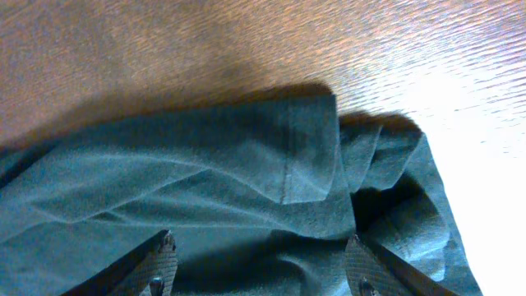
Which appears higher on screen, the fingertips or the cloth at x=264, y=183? The cloth at x=264, y=183.
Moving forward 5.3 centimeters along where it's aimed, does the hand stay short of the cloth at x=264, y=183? No.
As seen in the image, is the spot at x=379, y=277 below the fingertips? Yes.
